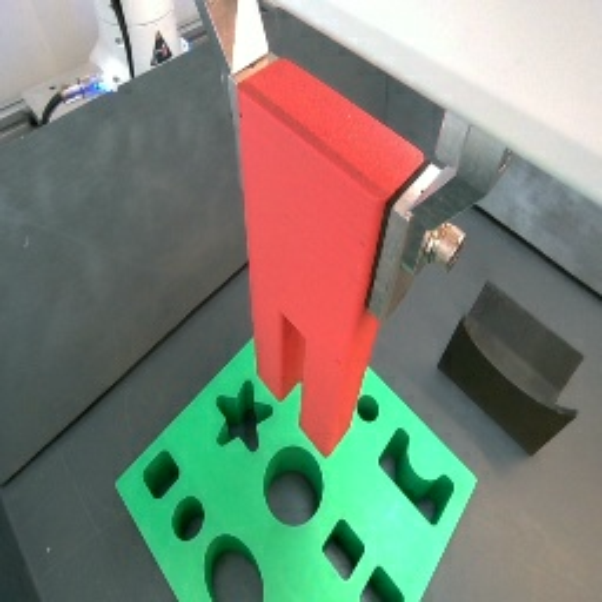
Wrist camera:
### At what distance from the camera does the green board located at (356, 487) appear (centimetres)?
32.0

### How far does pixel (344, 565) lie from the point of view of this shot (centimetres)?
33.2

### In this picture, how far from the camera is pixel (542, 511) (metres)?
0.363

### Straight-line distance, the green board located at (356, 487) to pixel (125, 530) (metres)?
0.216

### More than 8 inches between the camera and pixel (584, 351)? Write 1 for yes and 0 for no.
1

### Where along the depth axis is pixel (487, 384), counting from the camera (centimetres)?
39.1

